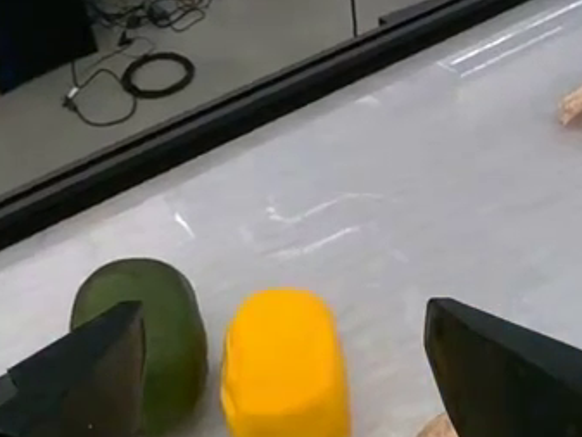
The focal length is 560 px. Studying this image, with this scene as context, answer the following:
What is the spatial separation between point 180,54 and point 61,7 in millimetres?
456

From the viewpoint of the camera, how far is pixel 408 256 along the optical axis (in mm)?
259

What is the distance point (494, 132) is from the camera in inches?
12.58

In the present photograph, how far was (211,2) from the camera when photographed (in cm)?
230.3

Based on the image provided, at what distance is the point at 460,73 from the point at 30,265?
0.279 m

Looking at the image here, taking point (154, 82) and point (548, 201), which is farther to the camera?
point (154, 82)

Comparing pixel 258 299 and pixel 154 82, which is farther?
pixel 154 82

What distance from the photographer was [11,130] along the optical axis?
5.810 feet

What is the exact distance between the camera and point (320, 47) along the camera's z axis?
1.941m

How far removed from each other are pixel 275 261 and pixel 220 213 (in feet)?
0.150

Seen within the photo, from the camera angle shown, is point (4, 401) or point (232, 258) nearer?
point (4, 401)

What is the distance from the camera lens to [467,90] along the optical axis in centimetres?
35.1

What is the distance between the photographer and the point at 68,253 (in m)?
0.275

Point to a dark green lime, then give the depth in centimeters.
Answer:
(173,334), 19.0 centimeters

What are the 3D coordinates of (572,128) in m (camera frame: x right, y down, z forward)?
(0.149, -0.048, 0.316)

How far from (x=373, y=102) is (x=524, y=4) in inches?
6.34

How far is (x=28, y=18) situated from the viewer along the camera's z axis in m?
1.895

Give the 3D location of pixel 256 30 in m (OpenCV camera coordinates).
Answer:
(-0.134, -0.695, 2.088)
